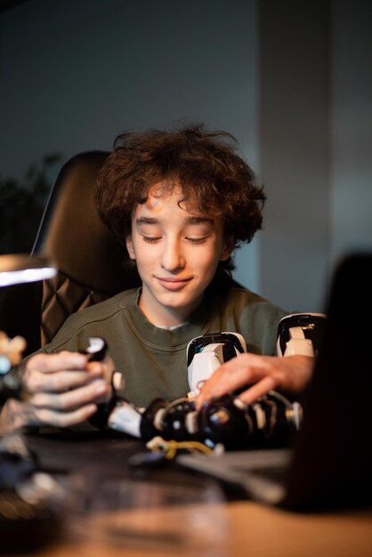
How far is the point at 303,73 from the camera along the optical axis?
342 centimetres

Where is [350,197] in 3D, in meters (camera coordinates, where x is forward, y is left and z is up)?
(3.47, -0.73, 0.36)

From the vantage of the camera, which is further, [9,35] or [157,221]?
[9,35]

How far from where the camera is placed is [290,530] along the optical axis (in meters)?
0.50

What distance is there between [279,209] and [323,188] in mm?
294

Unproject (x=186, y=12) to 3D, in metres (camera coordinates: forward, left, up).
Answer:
(3.76, 0.00, 1.28)

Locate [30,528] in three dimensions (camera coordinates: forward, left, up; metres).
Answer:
(0.47, 0.09, -0.15)

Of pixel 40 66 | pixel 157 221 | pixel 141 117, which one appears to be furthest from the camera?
pixel 40 66

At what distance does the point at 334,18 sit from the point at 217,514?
10.9ft

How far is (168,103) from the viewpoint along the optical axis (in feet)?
12.8

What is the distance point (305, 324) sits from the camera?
109cm

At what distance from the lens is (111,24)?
170 inches

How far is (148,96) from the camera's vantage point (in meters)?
4.05

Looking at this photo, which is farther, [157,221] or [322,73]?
[322,73]

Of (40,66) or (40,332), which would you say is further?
(40,66)

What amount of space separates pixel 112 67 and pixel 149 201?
3155mm

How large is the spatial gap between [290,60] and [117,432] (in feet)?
8.91

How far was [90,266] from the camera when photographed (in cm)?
156

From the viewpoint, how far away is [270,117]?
3.33 m

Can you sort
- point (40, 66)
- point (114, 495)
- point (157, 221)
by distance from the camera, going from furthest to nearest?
point (40, 66) → point (157, 221) → point (114, 495)

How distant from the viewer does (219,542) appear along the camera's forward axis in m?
0.48

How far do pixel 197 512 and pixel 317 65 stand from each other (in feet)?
10.5

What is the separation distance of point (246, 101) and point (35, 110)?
201 cm
